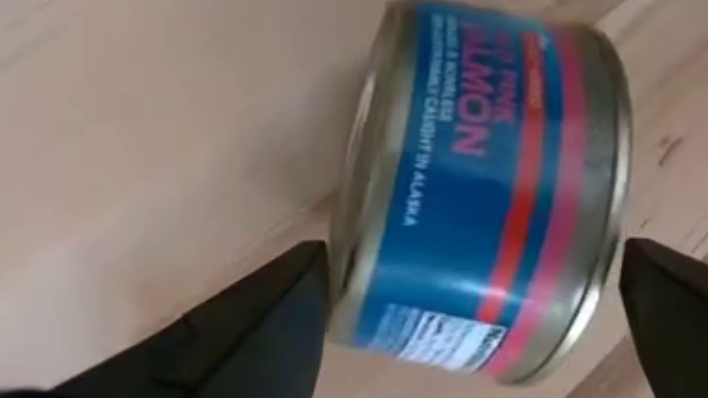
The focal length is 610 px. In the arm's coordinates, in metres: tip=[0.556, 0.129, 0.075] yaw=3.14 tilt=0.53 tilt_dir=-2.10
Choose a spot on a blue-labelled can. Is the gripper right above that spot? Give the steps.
Blue-labelled can: at (483, 190)
Spot straight below the gripper: (484, 262)
Gap right in the image: about 0.000 m
Gap up in the image: about 0.013 m
Image right, in the arm's axes = (cos(yaw), sin(yaw)) = (cos(3.14), sin(3.14)) = (-1.000, 0.002)
Image up, in the arm's axes = (-sin(yaw), cos(yaw)) = (-0.002, -1.000)
Move = gap right * image right + gap up * image up = 0.000 * (-1.000, 0.002) + 0.013 * (-0.002, -1.000) = (0.000, -0.013) m
New position = tip + move = (0.556, 0.129) + (0.000, -0.013) = (0.556, 0.116) m
Distance to move = sqrt(0.000^2 + (-0.013)^2) = 0.013 m
Lined up (within 0.02 m)? 0.013 < 0.02, so yes
